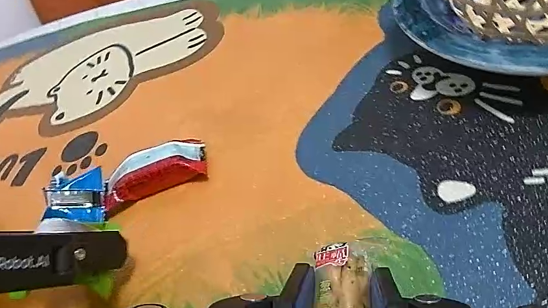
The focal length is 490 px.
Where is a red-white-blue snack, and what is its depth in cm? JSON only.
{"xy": [155, 169], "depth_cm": 25.9}
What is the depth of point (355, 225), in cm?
21.9
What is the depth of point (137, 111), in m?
0.34
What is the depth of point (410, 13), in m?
0.27
